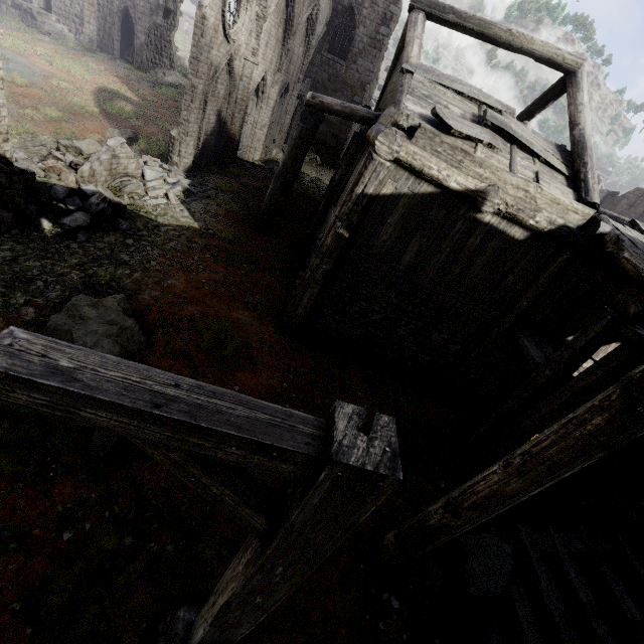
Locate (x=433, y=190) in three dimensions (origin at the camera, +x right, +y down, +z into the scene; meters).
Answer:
(2.44, -2.88, 7.06)

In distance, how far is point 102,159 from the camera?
9.73m

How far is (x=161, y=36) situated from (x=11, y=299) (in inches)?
1370

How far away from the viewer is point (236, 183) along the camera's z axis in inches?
593

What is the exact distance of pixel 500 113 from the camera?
7695 millimetres

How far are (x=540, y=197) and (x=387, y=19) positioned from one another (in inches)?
917

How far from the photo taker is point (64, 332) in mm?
5781

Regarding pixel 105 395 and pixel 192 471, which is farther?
pixel 192 471

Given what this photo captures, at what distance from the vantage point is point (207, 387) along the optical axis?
1284 millimetres

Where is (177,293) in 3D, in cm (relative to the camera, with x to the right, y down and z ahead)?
(-368, -73, 820)

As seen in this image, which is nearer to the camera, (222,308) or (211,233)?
(222,308)

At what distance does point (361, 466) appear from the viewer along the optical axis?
45.7 inches

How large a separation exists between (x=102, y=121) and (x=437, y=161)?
1778 cm

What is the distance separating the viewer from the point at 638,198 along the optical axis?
29719 millimetres

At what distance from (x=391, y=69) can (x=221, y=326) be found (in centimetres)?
1036

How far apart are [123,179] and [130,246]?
11.6 feet

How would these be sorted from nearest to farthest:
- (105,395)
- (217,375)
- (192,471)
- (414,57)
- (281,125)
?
1. (105,395)
2. (192,471)
3. (217,375)
4. (414,57)
5. (281,125)

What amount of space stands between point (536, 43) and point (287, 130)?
1820 centimetres

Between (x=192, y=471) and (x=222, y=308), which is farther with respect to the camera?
(x=222, y=308)

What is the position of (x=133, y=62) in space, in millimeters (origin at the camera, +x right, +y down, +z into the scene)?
(-16077, -22079, 27438)

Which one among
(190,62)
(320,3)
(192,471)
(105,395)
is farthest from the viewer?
(320,3)

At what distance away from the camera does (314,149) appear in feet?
87.5

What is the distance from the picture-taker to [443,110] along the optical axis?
669 cm
